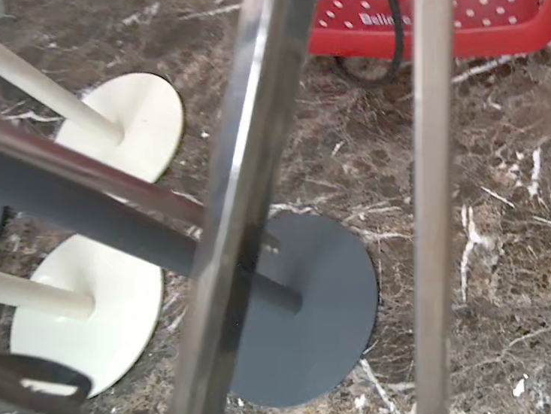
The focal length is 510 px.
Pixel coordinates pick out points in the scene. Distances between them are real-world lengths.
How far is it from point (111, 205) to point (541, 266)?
0.891 ft

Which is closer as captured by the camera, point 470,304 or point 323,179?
point 470,304

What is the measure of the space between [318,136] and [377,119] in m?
0.056

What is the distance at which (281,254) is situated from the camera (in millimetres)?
433

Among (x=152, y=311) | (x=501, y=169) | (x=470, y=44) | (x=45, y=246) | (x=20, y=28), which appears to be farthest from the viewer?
(x=20, y=28)

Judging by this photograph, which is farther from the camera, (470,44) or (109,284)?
(109,284)

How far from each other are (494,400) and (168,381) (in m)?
0.253

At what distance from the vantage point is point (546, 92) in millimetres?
375

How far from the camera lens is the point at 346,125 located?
45.2 centimetres

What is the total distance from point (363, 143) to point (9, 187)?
281 millimetres

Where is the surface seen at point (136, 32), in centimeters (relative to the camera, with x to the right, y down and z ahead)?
(-13.9, -17.6, 61.6)

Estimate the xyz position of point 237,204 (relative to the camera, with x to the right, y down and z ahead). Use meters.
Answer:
(-0.005, 0.000, 0.080)

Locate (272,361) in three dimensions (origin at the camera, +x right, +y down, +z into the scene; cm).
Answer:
(0.2, 10.8, 40.1)

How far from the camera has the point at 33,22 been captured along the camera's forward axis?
0.697m

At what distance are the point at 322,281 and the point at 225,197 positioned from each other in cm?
33.3

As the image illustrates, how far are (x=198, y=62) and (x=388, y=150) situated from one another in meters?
0.233

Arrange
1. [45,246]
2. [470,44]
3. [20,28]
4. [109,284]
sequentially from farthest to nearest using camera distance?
[20,28] → [45,246] → [109,284] → [470,44]

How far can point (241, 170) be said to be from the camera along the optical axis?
7.8cm

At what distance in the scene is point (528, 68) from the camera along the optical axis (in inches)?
15.34

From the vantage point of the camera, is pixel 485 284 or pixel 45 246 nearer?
pixel 485 284

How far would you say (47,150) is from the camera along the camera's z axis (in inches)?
8.65

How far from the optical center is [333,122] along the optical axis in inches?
18.13

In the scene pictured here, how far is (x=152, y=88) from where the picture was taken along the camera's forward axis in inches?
22.27
